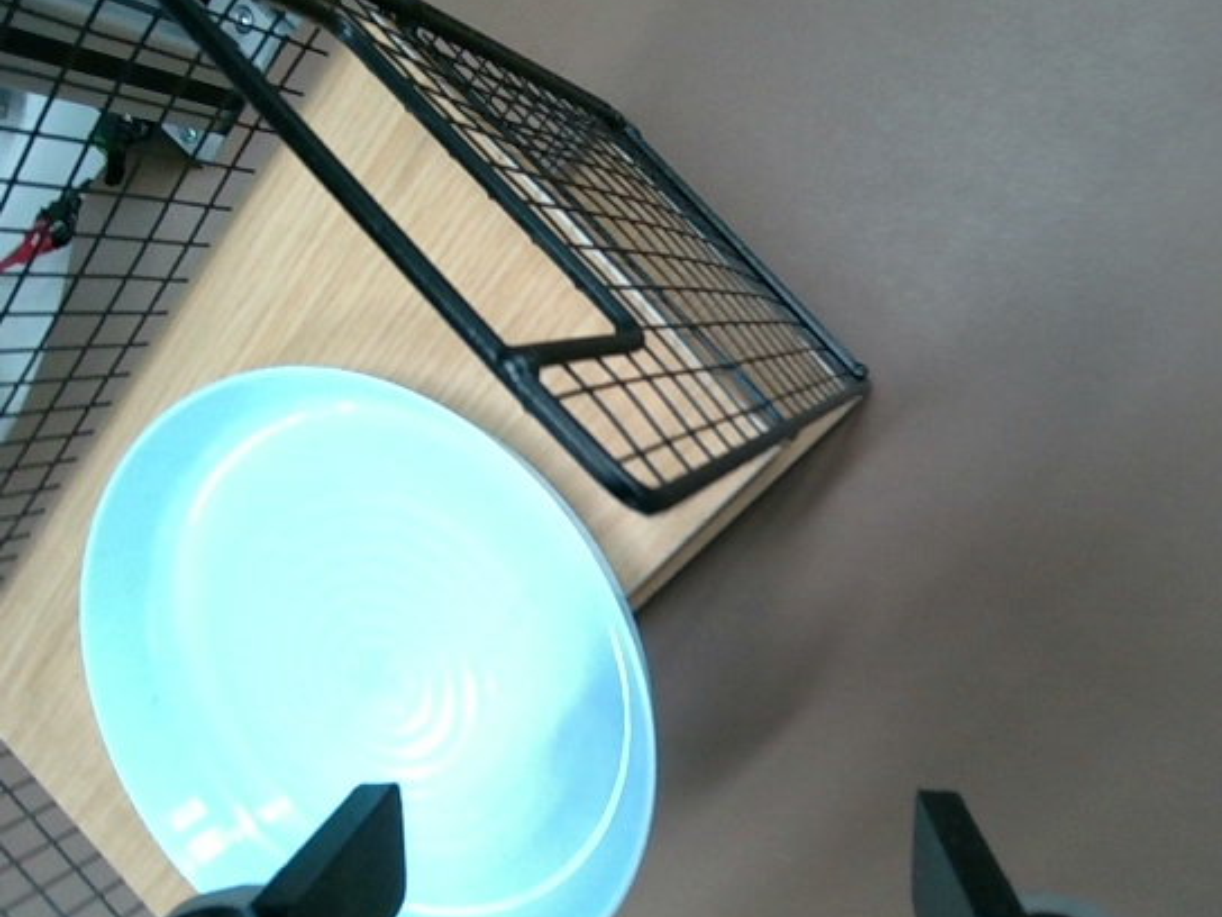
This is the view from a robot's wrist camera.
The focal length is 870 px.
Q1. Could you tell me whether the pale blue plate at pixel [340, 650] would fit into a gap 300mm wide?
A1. Yep.

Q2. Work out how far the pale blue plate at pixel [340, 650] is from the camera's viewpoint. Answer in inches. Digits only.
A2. 9.9

